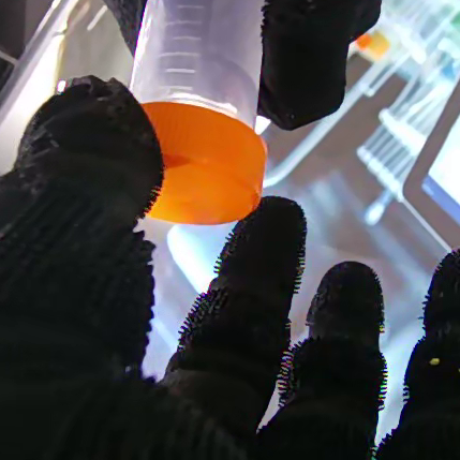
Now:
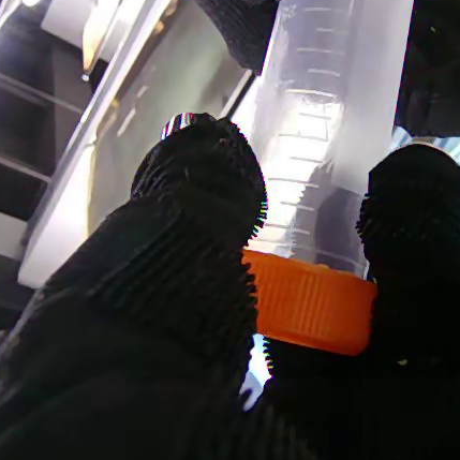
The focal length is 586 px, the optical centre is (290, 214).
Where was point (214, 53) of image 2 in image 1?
out of view
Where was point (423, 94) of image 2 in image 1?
moved
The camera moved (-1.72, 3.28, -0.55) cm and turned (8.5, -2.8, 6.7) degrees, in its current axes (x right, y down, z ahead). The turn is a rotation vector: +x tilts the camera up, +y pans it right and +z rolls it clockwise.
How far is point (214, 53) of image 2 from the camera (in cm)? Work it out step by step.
Same point in image 1: out of view, so can't triangulate
Depth by eye ≈ 179.0 cm
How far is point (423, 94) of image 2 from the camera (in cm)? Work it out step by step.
Same point in image 1: it moved, so can't triangulate
Depth by eye ≈ 15.9 cm
